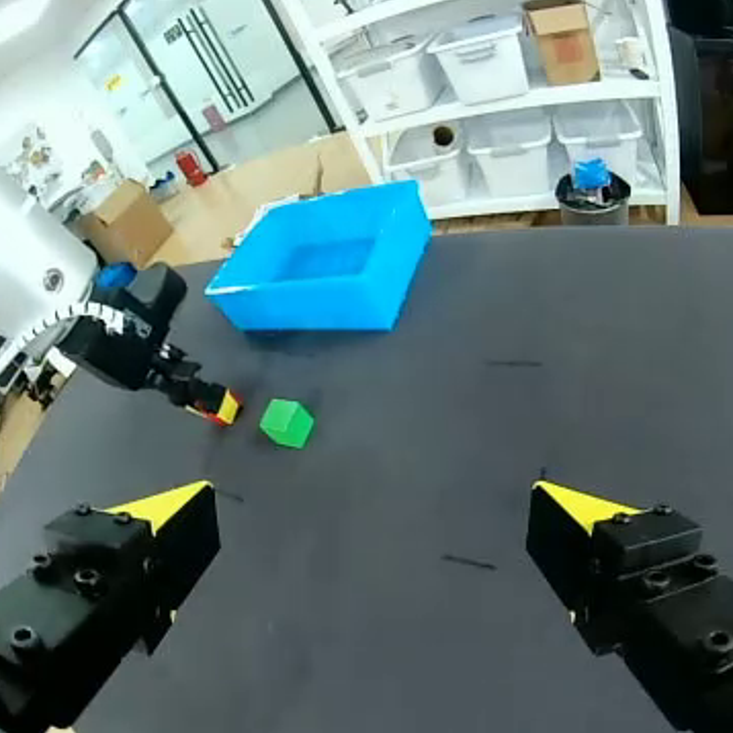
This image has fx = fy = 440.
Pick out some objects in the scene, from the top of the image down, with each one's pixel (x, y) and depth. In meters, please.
- clear plastic storage box: [482, 60], 1.088 m
- clear plastic storage box: [398, 78], 1.247 m
- clear plastic storage box: [611, 132], 1.259 m
- clear plastic storage box: [510, 150], 1.360 m
- red fire extinguisher: [187, 162], 3.658 m
- clear plastic storage box: [441, 173], 1.526 m
- black trash can: [613, 209], 1.160 m
- brown cardboard box: [127, 226], 2.901 m
- blue plastic bin: [347, 261], 0.527 m
- green cube: [285, 422], 0.350 m

